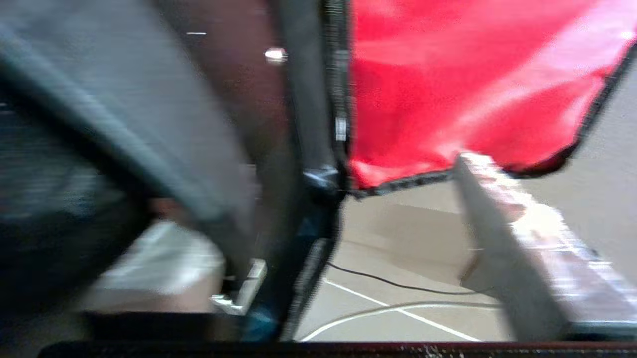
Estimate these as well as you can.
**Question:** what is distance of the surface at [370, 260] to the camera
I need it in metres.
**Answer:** 0.580 metres

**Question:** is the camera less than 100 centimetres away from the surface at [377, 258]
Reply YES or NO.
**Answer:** YES

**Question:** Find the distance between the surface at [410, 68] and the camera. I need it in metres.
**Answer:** 0.212 metres

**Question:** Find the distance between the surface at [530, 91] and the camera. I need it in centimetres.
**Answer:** 22.2 centimetres

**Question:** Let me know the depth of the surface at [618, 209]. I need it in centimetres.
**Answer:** 29.5 centimetres

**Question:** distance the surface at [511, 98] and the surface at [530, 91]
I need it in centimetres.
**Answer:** 1.3 centimetres

